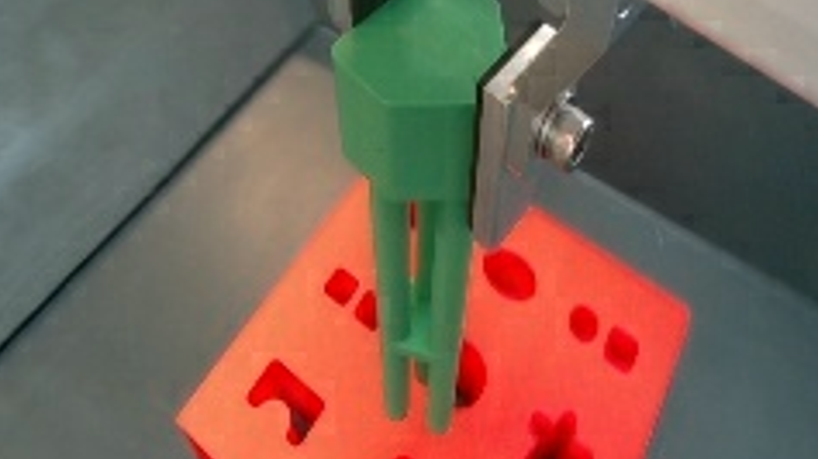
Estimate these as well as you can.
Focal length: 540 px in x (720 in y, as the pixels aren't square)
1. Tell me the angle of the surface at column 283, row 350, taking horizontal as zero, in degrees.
1 deg
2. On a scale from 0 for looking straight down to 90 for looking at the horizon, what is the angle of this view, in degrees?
40 deg
